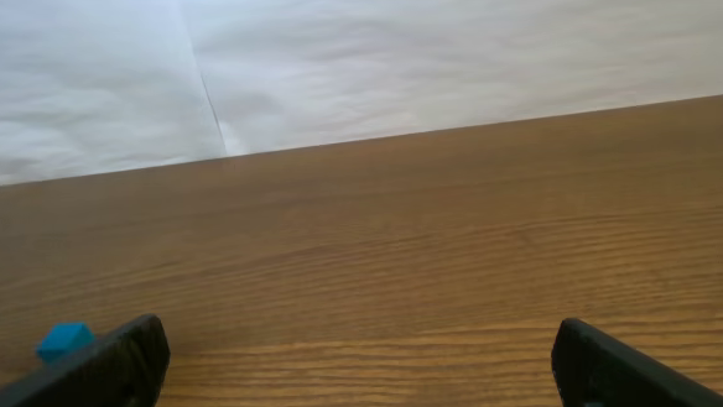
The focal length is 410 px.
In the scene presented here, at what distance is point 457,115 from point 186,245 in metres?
0.42

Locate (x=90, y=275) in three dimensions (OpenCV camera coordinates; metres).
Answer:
(-0.290, 0.077, 0.426)

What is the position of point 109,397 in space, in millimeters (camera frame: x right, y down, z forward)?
(-49, 38, 77)

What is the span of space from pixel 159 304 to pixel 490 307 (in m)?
0.30

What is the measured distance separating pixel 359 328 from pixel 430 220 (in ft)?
0.51

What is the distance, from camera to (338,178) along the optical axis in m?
0.54

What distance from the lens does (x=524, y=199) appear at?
1.449 feet

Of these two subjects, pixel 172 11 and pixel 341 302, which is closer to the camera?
pixel 341 302

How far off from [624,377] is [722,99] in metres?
0.73

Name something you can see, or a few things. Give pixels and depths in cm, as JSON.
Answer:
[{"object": "white wall", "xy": [459, 48], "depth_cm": 56.6}, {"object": "small blue cube", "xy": [64, 340], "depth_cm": 31.2}]

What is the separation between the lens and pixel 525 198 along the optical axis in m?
0.44

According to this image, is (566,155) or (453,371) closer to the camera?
(453,371)

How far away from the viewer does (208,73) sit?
0.58m

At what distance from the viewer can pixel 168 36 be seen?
21.84 inches

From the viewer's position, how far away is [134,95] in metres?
0.60

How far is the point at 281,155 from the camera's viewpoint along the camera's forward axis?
2.056ft

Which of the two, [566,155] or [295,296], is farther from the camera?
[566,155]

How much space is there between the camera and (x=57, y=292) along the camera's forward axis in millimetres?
407
